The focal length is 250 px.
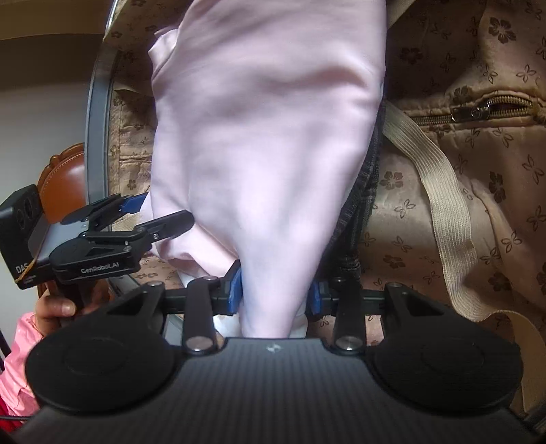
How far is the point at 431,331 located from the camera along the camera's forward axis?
0.06m

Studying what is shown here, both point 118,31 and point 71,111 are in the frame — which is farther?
point 71,111

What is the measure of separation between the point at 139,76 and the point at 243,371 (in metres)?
0.45

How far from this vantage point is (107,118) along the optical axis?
1.082ft

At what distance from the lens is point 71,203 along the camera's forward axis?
561 mm

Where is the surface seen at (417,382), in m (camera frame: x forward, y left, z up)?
(0.043, -0.032, -0.037)

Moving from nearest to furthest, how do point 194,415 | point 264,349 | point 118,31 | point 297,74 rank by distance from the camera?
1. point 194,415
2. point 264,349
3. point 297,74
4. point 118,31

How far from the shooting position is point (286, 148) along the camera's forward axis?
13.8cm

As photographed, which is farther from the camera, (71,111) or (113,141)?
(71,111)

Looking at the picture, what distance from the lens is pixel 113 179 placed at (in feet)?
1.20

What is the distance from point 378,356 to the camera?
0.05 metres

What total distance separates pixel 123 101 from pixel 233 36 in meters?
0.32

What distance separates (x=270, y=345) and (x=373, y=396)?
30 mm

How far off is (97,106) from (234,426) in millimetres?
458

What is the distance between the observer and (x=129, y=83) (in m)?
0.33

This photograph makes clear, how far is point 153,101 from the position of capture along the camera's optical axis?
370 mm

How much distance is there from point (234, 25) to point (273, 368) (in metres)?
0.18

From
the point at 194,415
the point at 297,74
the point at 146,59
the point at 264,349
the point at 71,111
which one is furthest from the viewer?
the point at 71,111

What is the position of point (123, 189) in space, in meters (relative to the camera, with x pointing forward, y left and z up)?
(0.384, 0.269, 0.055)

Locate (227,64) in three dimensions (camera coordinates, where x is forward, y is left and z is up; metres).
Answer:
(0.143, 0.033, 0.104)

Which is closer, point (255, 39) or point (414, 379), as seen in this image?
point (414, 379)

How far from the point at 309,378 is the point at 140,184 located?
1.458 ft

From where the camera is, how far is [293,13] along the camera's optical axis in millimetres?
111
